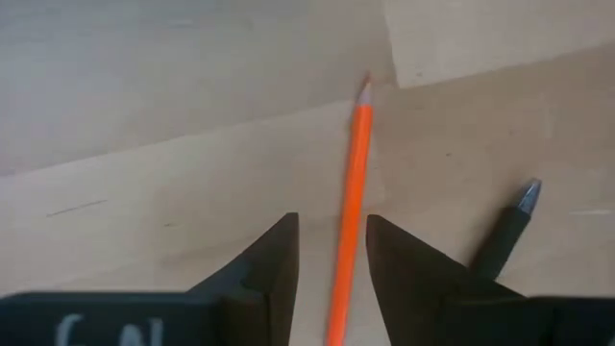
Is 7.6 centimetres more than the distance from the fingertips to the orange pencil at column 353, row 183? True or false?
true
